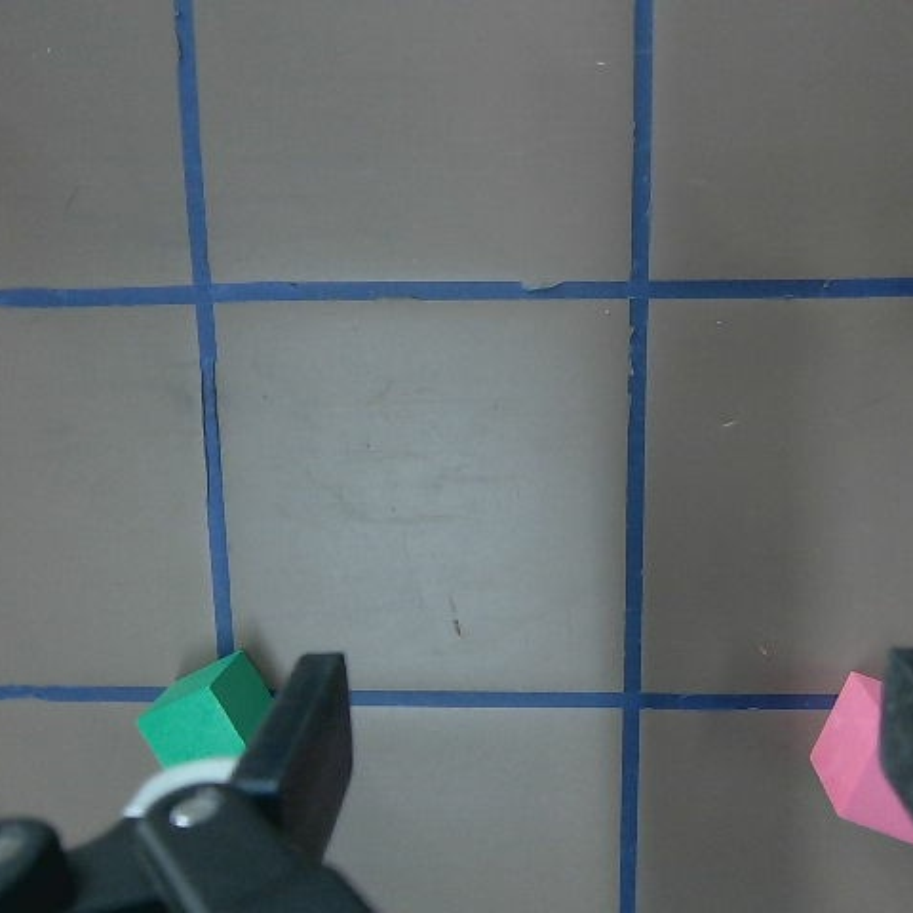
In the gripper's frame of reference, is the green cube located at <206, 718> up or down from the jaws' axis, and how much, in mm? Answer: Go 167 mm down.
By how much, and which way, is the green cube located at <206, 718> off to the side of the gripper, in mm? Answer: Approximately 203 mm left.
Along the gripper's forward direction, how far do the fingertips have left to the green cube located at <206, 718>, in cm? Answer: Estimated 28.7 cm.
